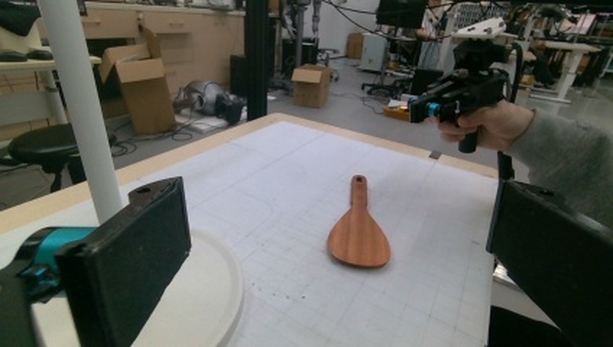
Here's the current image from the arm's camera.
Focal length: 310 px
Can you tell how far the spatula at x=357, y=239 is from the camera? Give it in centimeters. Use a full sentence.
The spatula at x=357, y=239 has a depth from the camera of 39.0 centimetres.

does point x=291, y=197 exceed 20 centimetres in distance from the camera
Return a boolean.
true

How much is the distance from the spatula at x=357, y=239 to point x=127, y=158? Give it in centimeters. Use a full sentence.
The distance of the spatula at x=357, y=239 from point x=127, y=158 is about 187.6 centimetres.

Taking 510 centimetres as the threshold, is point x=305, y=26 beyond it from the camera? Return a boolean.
false

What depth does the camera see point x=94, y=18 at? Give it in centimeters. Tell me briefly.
The camera is separated from point x=94, y=18 by 217.7 centimetres.

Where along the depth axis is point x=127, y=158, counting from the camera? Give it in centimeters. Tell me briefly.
The camera's distance to point x=127, y=158 comes out to 187.3 centimetres.

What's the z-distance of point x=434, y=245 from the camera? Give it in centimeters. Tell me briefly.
Point x=434, y=245 has a depth from the camera of 40.7 centimetres.

